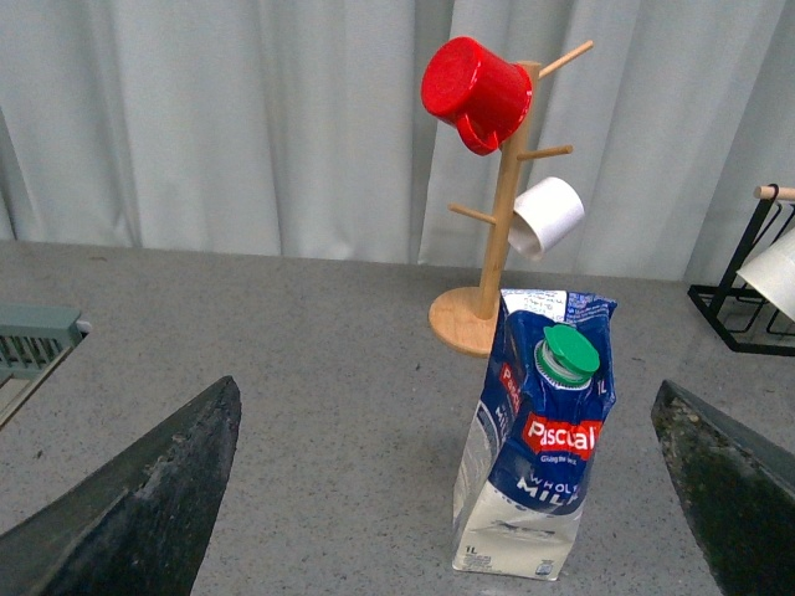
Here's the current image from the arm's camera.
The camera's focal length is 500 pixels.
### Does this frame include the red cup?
yes

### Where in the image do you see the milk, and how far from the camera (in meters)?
537,477, 0.254 m

